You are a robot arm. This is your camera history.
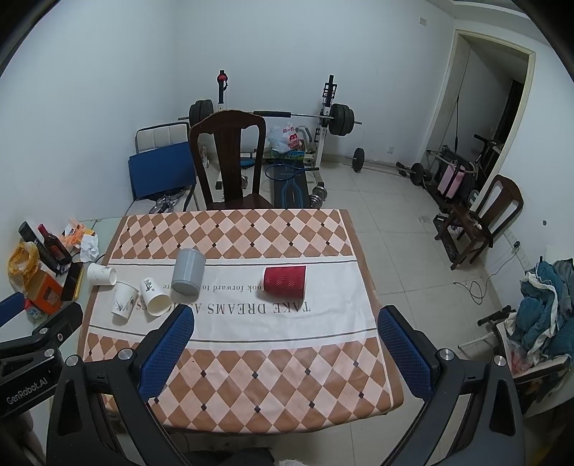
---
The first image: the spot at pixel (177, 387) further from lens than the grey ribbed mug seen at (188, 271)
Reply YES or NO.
NO

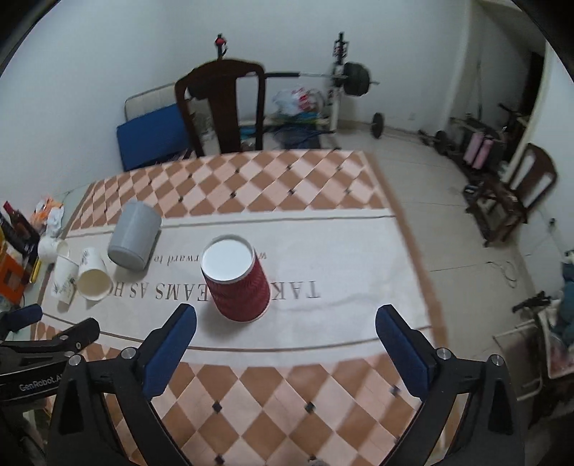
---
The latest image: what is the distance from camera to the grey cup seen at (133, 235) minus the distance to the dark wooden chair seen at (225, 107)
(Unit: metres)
about -0.48 metres

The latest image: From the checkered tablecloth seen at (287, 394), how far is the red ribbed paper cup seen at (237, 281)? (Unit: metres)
about 0.14 metres

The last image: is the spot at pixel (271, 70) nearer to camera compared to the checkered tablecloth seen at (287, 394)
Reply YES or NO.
NO

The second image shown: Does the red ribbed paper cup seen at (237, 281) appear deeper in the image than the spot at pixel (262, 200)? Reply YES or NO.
NO

